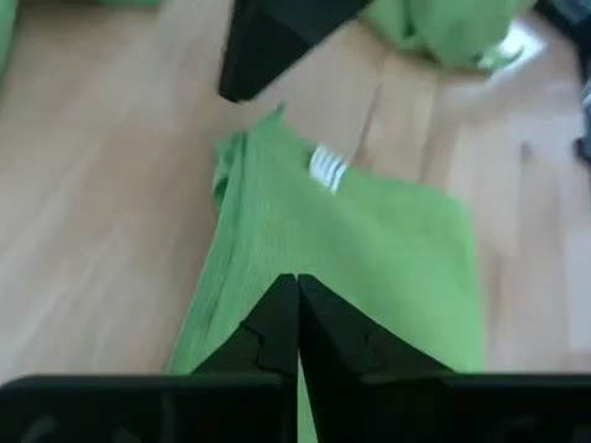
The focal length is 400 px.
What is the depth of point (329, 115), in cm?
24.8
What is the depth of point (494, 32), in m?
0.316
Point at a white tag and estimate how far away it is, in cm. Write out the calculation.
Location: (326, 164)
Edges: (311, 158), (341, 177)
Span in the image = √((341 - 311)² + (177 - 158)²) = 36 px
Real span ≈ 2.0 cm
Distance = focal length × real span / span in the image = 400 × 2.0 / 36 = 22.2 cm
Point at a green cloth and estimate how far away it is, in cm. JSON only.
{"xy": [378, 238], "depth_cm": 21.6}
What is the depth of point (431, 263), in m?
0.226
